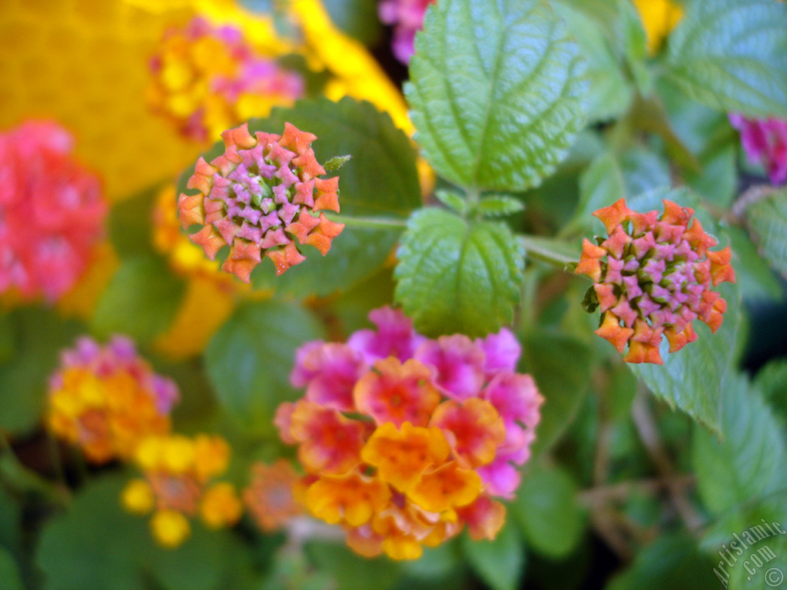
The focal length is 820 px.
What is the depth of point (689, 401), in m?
0.090
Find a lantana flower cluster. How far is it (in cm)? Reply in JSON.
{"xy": [410, 432], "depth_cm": 8.9}
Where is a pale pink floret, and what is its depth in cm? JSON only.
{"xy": [386, 336], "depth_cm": 10.1}
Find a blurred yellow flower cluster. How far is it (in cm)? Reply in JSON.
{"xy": [183, 486], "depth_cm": 15.1}
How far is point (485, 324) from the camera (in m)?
0.094
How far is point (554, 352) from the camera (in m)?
0.114
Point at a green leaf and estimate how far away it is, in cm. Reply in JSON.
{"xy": [357, 192], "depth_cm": 10.5}
